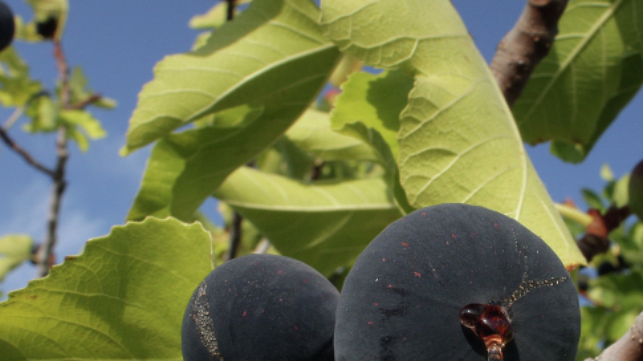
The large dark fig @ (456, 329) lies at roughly 7.5 inches from the camera.
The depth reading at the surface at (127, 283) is 10.7 inches.
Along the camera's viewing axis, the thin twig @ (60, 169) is 30.3 inches out.
